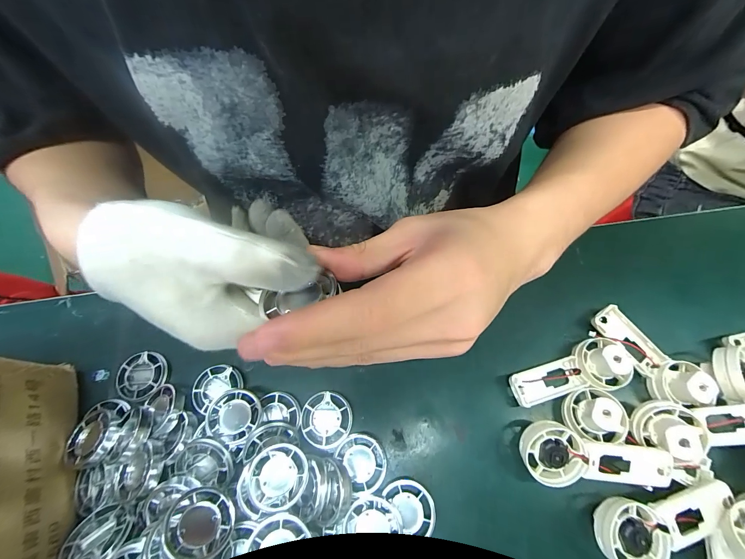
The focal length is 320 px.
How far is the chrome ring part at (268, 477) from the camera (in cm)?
21.2
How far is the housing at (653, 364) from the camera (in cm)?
24.6
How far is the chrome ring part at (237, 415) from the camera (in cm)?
23.9
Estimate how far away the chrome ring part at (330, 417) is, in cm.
24.7
